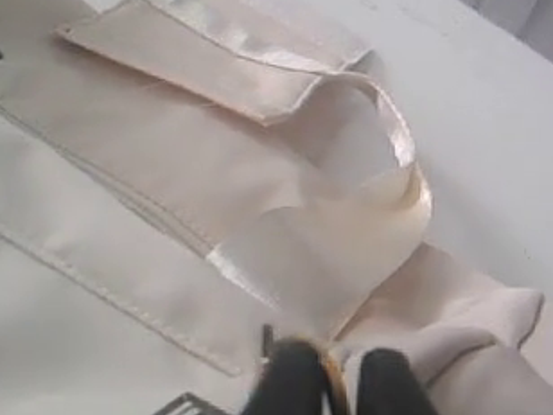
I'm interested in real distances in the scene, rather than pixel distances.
the point at (131, 38) to the point at (365, 94) dist ... 10.9 cm
the point at (261, 412) z distance from camera ... 9.6 cm
distance the point at (261, 412) to the point at (544, 44) ... 42.4 cm
